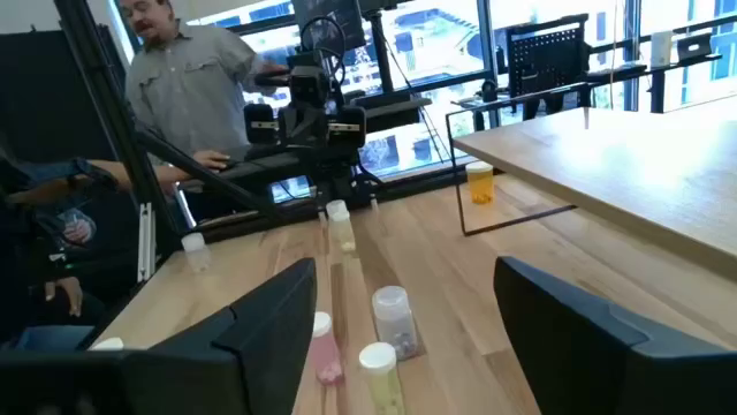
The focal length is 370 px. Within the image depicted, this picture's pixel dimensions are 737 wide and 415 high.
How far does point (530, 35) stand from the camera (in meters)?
2.145

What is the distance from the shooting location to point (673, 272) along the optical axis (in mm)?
378

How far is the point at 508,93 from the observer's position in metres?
2.453

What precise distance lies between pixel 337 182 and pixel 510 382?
520 mm

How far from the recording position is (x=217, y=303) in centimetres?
50.7

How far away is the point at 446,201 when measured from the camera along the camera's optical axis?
2.274ft

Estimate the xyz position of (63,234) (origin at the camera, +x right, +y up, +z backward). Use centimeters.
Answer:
(-61.1, -4.9, -72.3)

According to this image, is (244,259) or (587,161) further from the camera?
(244,259)

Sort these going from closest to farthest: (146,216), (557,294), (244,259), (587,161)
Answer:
(557,294)
(587,161)
(244,259)
(146,216)

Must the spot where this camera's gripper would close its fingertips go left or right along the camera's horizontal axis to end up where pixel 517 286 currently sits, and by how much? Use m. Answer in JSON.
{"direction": "right", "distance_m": 0.024}

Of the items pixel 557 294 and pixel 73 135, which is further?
pixel 73 135

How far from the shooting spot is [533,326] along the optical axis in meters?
0.085

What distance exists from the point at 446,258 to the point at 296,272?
0.423 metres

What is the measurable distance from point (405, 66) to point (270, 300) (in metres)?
3.456

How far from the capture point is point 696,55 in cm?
240.5

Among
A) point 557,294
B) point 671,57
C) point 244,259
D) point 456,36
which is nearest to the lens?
point 557,294

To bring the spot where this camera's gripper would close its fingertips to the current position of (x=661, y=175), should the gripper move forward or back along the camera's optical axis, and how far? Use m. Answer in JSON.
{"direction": "forward", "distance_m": 0.139}

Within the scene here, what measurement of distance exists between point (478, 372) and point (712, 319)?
20.4 cm

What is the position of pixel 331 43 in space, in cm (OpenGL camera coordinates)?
(-14.3, 52.6, -117.8)

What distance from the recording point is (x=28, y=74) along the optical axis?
1.271 meters

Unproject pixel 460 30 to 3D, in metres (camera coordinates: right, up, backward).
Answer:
(0.726, 1.554, -3.227)

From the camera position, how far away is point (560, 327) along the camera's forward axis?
0.074 meters

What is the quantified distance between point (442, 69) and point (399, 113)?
8.249 feet

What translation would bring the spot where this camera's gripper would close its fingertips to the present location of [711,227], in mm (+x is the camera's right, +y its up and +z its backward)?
(153, 10, -71)

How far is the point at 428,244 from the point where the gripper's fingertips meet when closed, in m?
0.441

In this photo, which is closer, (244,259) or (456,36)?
(244,259)

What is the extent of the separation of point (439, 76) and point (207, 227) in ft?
9.838
